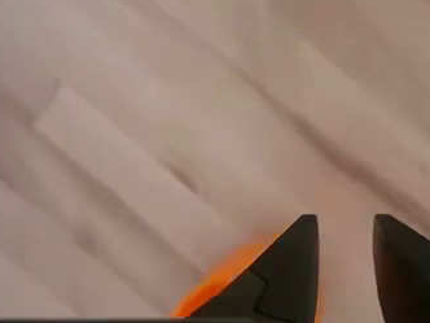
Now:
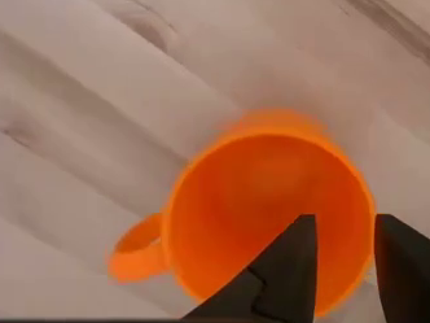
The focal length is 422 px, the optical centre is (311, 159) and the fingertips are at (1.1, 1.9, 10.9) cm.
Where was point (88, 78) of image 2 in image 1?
[141, 208]
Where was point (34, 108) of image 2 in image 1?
[101, 228]
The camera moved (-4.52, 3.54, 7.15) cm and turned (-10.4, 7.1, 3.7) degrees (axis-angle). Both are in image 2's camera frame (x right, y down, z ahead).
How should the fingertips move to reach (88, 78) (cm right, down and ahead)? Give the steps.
Same point in image 1: (141, 208)
Lens distortion: small
Corrected for the turn = (141, 208) rotated by (10.4, -7.1, -3.7) degrees = (79, 145)
Shift in y = 145 - 78 = 67 px
Pixels from centre = 145 - 159 = -14 px
Depth = (focal length × move down - pixels from centre × move ahead) / shift = (422 × 3.54 - (-14) × 7.15) / 67 = (1493.88 - (-100.1)) / 67 = 1593.98 / 67 = 23.8 cm
Right of the camera = (x - centre x) × depth / focal length = (88 - 311) × 23.8 / 422 = -12.6 cm
Down from the camera = (y - centre y) × depth / focal length = (78 - 159) × 23.8 / 422 = -4.6 cm
Offset = (right, down, depth) - fingertips = (-12.6, -4.6, 23.8) - (1.1, 1.9, 10.9) = (-13.7, -6.5, 12.9) cm
Is that point where the fingertips would close? no
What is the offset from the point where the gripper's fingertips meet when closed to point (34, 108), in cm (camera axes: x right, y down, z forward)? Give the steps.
Same point in image 1: (101, 228)
Lens distortion: small
Corrected for the turn = (101, 228) rotated by (10.4, -7.1, -3.7) degrees = (38, 169)
Shift in y = 169 - 108 = 61 px
Pixels from centre = 169 - 159 = 10 px
Depth = (focal length × move down - pixels from centre × move ahead) / shift = (422 × 3.54 - 10 × 7.15) / 61 = (1493.88 - 71.5) / 61 = 1422.38 / 61 = 23.3 cm
Right of the camera ≈ -15.5 cm
Down from the camera ≈ -2.9 cm
Offset = (right, down, depth) - fingertips = (-15.5, -2.9, 23.3) - (1.1, 1.9, 10.9) = (-16.6, -4.8, 12.4) cm
Is that point where the fingertips would close? no
